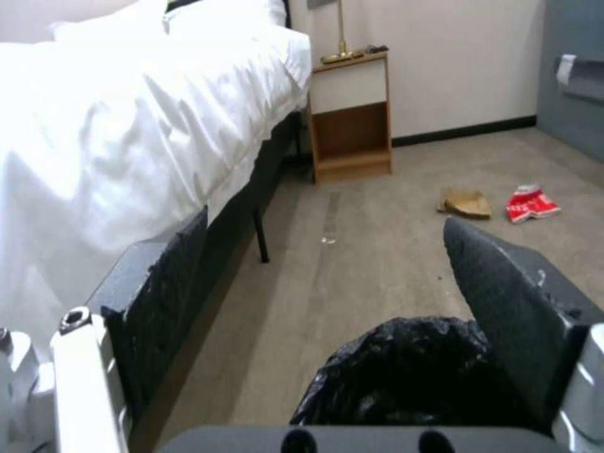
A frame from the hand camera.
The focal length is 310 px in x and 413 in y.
viewer distance to the red-and-white packet: 40.6 in
distance the red-and-white packet to the tan cardboard scrap: 7.9 in
